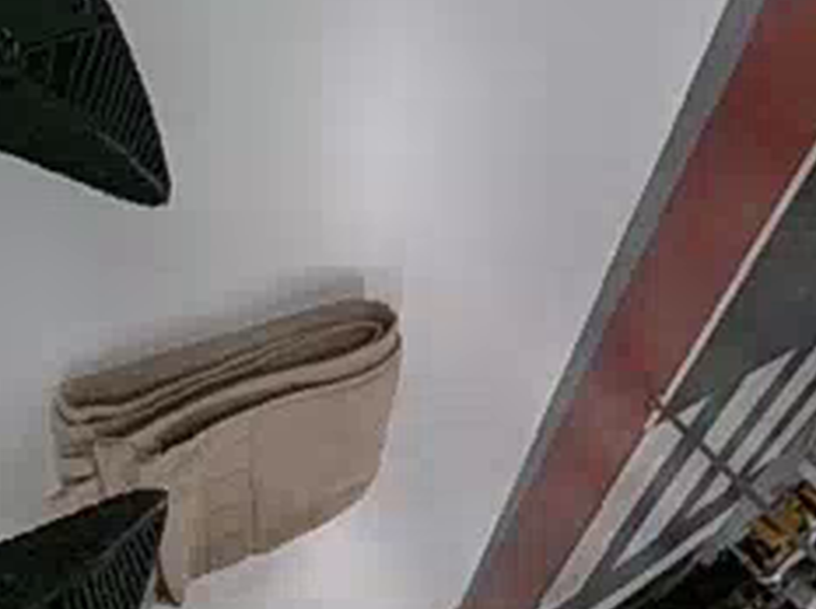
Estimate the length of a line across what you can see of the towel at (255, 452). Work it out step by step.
Physical size ~ 20.7 cm
Endpoints: (47, 504), (386, 420)
Size in pixels = sqrt((386 - 47)**2 + (504 - 420)**2) = 349 px
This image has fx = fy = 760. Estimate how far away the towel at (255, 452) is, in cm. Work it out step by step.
Distance = focal length * physical size / size in pixels = 760 * 20.7 / 349 = 45.1 cm
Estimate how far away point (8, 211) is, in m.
0.297
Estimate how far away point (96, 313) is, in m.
0.356
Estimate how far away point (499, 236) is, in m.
0.512
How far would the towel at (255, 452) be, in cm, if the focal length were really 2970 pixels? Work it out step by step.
Distance = focal length * physical size / size in pixels = 2970 * 20.7 / 349 = 176.2 cm
